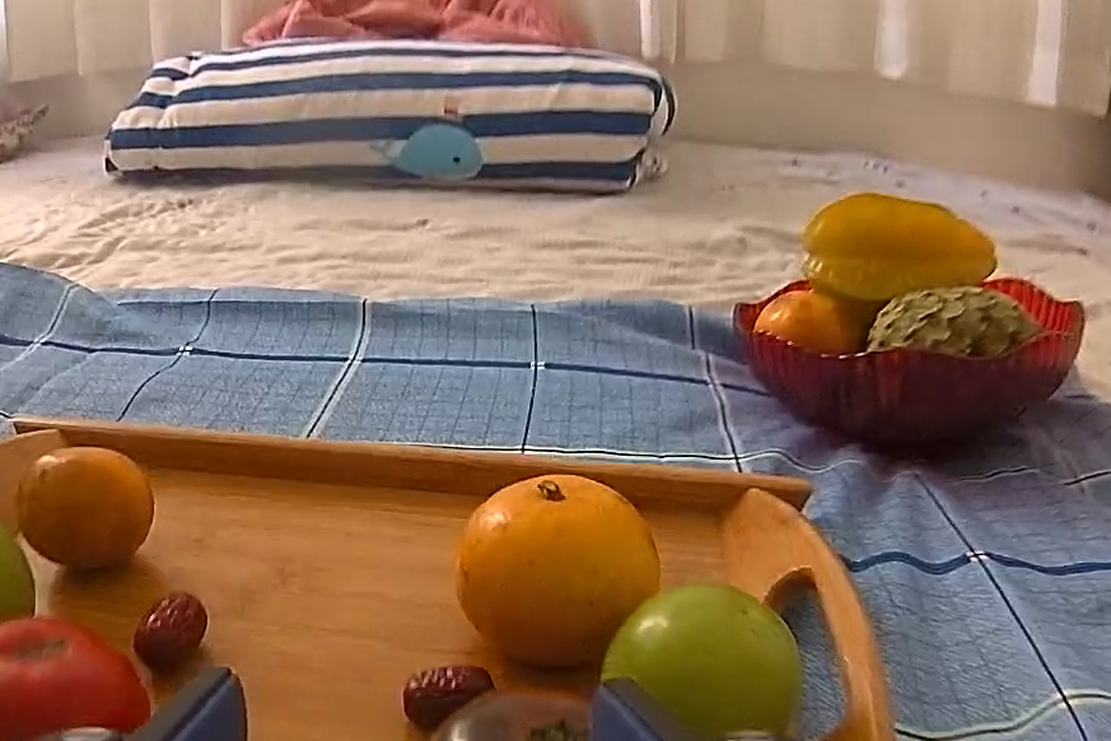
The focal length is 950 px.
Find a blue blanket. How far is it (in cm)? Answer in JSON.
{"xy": [1058, 600], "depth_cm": 33.3}
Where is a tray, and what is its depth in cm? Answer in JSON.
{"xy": [316, 553], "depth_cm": 37.7}
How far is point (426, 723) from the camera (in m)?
0.284
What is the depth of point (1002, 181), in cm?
143.6
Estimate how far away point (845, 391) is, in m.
0.468
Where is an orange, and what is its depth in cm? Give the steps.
Pixel: (83, 502)
Edges: (85, 447), (85, 568)
Apparent span = 568 - 447 = 121 px
Real span ~ 4.6 cm
Distance from the camera = focal length * real span / apparent span = 950 * 4.6 / 121 = 36.1 cm
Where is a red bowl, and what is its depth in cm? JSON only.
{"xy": [881, 399], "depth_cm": 45.5}
